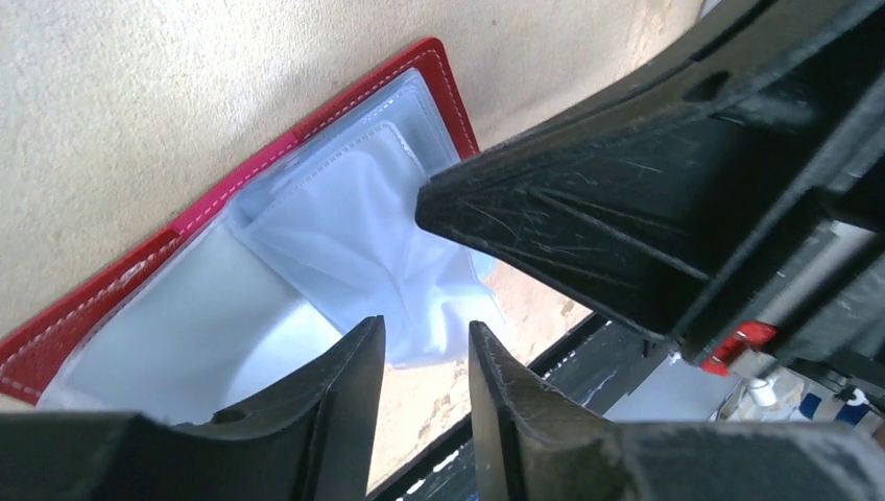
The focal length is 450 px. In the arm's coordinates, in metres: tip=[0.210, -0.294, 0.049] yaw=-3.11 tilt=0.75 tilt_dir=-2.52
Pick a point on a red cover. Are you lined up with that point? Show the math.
Red cover: at (34, 349)
Spot straight below the gripper: (370, 284)
Offset right in the image ≈ -0.098 m
Offset up in the image ≈ 0.011 m (measured in the arm's xy plane; from this camera angle, the point appears below the landing spot)
Image right, in the arm's axes = (cos(yaw), sin(yaw)) = (cos(-3.11), sin(-3.11)) = (-1.000, -0.032)
Image up, in the arm's axes = (-sin(yaw), cos(yaw)) = (0.032, -1.000)
Move = offset right * image right + offset up * image up = -0.098 * (-1.000, -0.032) + 0.011 * (0.032, -1.000) = (0.098, -0.008) m
New position = tip + move = (0.210, -0.294) + (0.098, -0.008) = (0.308, -0.302) m
Length of the move = sqrt(0.098^2 + (-0.008)^2) = 0.098 m
Lined up (within 0.02 m)? 0.098 >= 0.02, so no
